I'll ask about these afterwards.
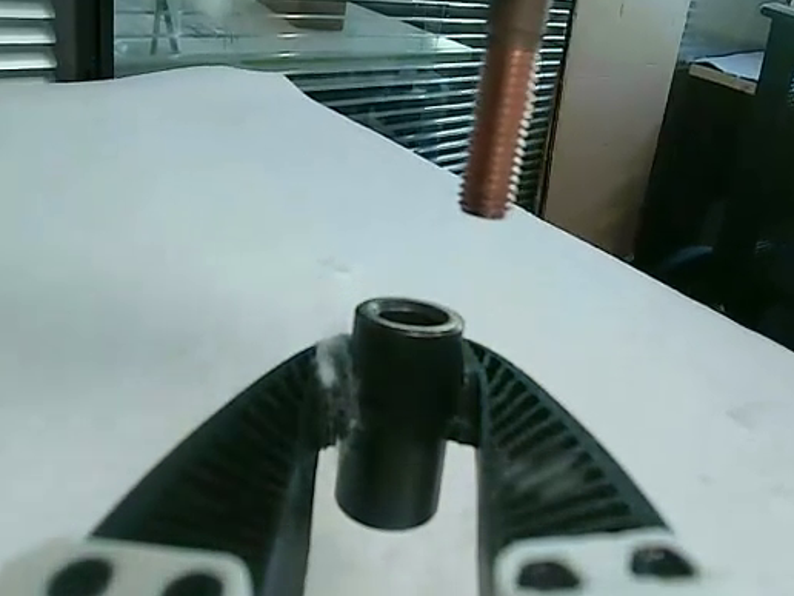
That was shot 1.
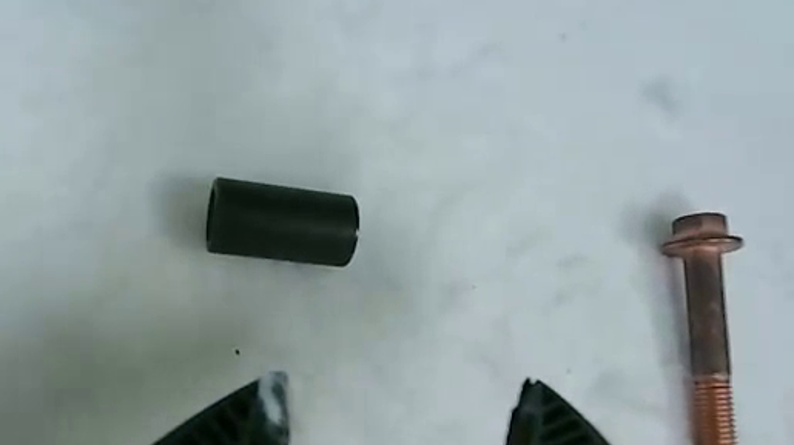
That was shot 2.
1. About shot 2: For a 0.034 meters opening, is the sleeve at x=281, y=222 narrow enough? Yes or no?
Yes
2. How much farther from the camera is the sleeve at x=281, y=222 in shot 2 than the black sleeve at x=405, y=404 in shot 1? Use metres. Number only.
0.042
